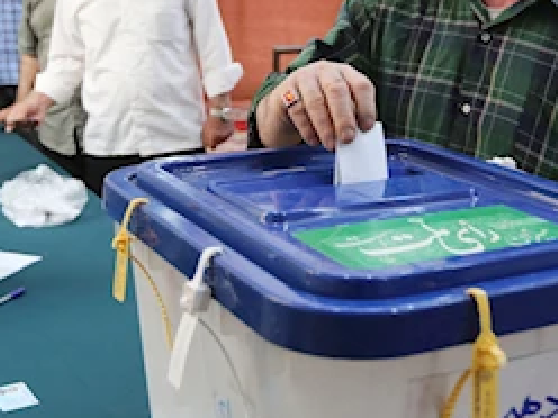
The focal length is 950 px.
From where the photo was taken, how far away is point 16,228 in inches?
85.8

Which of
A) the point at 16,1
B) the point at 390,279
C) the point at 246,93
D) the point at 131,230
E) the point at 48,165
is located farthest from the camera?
the point at 246,93

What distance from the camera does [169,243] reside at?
2.30 ft

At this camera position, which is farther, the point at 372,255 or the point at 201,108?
the point at 201,108

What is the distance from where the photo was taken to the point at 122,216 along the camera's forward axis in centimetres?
80

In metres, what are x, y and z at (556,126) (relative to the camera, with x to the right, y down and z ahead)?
(0.33, -0.10, 1.12)

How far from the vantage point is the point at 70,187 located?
91.0 inches

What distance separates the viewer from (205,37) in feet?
9.52

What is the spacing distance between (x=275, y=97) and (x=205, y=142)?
85.1 inches

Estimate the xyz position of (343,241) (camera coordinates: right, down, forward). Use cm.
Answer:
(4, 2, 65)

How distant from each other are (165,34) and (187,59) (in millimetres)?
121

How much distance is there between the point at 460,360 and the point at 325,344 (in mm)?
87

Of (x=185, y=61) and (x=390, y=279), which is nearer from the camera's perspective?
(x=390, y=279)

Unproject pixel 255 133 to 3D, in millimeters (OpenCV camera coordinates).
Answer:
(-27, -88, 1106)

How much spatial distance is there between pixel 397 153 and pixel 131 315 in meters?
0.78

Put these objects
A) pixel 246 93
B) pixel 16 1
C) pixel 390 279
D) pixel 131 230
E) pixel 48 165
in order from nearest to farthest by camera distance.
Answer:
pixel 390 279, pixel 131 230, pixel 48 165, pixel 16 1, pixel 246 93

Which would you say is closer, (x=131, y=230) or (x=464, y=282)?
(x=464, y=282)

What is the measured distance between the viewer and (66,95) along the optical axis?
2995mm

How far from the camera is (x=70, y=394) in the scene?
1372 mm

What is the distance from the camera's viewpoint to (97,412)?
131 cm

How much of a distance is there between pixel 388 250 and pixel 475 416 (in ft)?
0.43

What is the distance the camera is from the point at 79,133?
3.11 m

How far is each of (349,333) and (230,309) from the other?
0.32 ft
